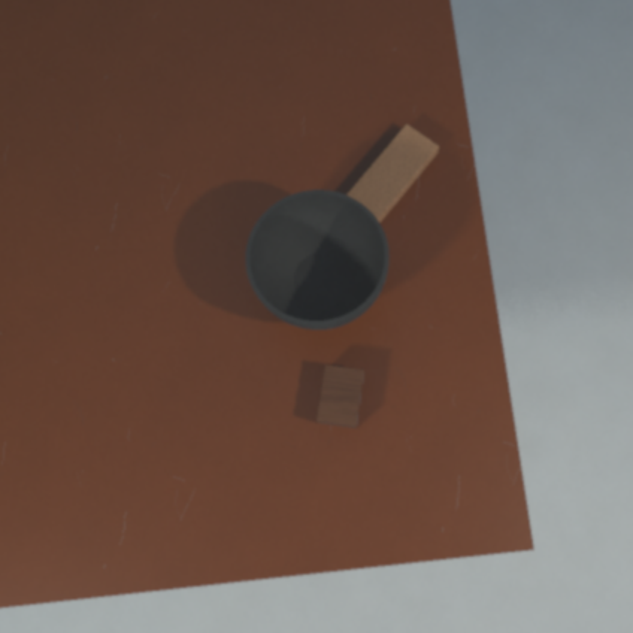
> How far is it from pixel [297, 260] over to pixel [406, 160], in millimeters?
177
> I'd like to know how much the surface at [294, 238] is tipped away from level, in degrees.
48
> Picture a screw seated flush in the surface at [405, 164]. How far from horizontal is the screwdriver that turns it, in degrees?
90
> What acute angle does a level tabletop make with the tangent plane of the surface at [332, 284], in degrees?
0
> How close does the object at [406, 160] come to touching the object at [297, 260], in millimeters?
29
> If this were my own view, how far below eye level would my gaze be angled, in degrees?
73
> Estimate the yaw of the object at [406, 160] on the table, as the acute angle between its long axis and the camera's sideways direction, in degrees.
51
